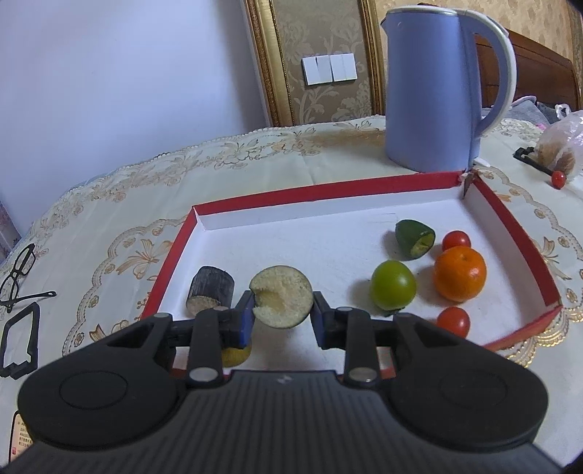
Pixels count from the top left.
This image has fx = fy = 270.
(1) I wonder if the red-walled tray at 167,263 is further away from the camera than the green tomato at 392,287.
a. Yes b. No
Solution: a. Yes
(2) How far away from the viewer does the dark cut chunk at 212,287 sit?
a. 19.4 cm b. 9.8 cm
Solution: a. 19.4 cm
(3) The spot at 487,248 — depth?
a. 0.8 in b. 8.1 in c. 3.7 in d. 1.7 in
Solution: b. 8.1 in
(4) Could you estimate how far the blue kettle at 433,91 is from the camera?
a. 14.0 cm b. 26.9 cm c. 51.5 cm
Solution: b. 26.9 cm
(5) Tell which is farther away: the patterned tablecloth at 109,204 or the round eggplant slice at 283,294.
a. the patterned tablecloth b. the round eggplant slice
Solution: a. the patterned tablecloth
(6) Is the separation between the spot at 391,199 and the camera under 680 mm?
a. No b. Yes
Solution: b. Yes
